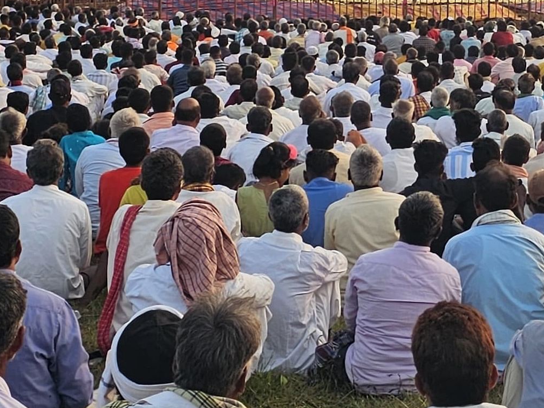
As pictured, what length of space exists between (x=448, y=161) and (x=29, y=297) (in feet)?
12.2

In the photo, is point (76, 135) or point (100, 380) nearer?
point (100, 380)

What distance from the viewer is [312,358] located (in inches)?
239

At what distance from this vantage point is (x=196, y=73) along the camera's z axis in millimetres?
10350

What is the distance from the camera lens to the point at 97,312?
739 centimetres

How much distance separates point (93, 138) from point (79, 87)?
2953mm

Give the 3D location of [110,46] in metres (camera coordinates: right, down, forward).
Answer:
(-1.61, -1.60, 13.67)

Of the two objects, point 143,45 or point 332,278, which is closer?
point 332,278

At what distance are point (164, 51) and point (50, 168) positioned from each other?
8003 mm

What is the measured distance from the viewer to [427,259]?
5348mm

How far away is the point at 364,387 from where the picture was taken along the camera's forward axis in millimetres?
5777

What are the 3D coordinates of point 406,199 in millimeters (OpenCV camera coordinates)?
(561, -16, 5526)

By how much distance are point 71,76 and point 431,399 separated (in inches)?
347

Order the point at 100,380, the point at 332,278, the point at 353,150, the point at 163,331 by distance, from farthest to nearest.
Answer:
1. the point at 353,150
2. the point at 332,278
3. the point at 100,380
4. the point at 163,331

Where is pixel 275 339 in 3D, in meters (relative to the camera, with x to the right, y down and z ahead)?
(0.03, 0.60, 5.99)

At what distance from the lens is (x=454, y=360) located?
3.18m

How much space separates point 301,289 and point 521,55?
276 inches

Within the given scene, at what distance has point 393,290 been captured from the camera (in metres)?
5.45

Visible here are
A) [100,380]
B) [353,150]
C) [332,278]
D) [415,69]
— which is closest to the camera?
[100,380]

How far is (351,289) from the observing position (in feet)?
18.5

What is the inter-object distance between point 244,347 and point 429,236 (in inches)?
88.4

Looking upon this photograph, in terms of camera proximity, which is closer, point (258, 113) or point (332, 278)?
point (332, 278)

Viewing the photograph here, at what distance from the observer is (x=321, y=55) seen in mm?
13988
